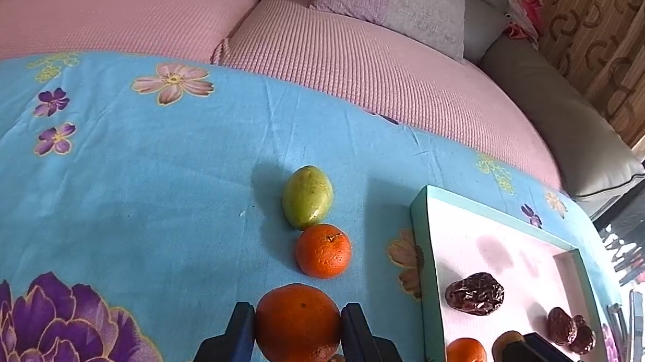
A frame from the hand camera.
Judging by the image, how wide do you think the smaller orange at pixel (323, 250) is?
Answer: Approx. 3.9 cm
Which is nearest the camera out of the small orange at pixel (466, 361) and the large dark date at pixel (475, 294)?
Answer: The small orange
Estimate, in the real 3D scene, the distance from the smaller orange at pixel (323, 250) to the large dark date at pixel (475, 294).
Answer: Approx. 13.0 cm
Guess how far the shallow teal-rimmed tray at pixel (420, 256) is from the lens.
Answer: Approx. 24.6 cm
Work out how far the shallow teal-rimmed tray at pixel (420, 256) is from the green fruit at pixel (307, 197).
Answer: Approx. 10.5 cm
